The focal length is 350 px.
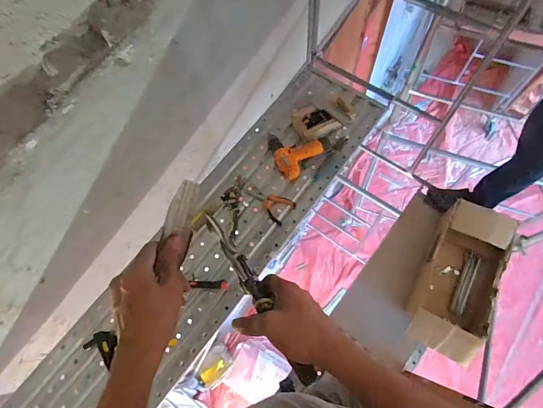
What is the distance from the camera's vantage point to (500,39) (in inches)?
36.39

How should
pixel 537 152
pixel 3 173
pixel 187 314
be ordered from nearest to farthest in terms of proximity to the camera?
1. pixel 3 173
2. pixel 187 314
3. pixel 537 152

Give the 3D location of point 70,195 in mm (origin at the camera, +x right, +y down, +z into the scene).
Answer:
(-546, -22, 955)

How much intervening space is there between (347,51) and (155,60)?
1.861 meters

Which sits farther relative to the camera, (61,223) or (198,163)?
(198,163)

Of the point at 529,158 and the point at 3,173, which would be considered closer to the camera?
the point at 3,173

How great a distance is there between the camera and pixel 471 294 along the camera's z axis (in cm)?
142.4

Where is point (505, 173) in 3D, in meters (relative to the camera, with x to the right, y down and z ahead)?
(0.914, -0.121, 1.375)

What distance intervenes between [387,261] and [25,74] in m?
1.431

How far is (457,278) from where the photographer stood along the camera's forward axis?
144.1 cm

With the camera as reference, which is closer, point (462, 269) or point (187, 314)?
point (187, 314)

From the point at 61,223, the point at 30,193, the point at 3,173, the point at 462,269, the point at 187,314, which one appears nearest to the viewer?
the point at 3,173

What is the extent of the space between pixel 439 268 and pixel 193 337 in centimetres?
101.4

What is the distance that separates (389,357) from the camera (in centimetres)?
145.7

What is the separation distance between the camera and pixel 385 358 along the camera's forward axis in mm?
1472

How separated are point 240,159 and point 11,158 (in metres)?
0.726

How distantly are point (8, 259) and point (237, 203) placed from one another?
657 millimetres

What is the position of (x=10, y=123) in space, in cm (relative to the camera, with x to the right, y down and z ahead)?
(-55.3, -17.0, 74.5)

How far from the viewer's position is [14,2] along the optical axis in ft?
2.105

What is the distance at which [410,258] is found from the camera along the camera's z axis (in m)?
1.507

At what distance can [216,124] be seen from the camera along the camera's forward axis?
4.673 ft

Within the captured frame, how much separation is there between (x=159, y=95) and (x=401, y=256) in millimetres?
1160

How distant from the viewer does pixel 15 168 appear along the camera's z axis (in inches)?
30.16
